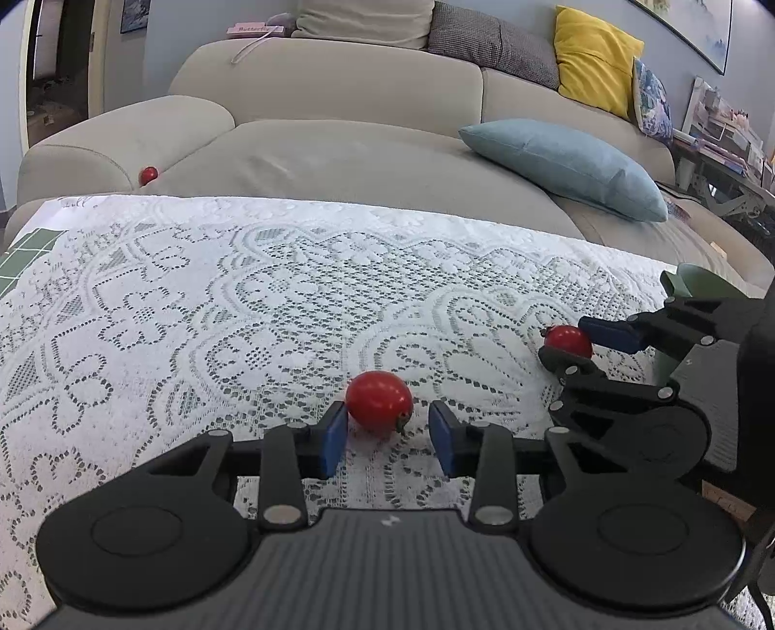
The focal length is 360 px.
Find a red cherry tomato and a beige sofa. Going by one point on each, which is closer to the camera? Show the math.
Red cherry tomato: at (379, 400), depth ≈ 15.0 cm
Beige sofa: at (339, 146), depth ≈ 57.1 cm
Depths: 15.0 < 57.1
Closer to the camera: red cherry tomato
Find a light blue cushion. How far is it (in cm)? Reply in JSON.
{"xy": [567, 167], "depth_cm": 58.6}
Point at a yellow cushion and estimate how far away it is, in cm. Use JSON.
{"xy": [596, 73], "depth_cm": 92.8}
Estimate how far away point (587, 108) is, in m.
1.004
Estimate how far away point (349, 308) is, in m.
0.242
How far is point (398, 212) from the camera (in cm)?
39.0
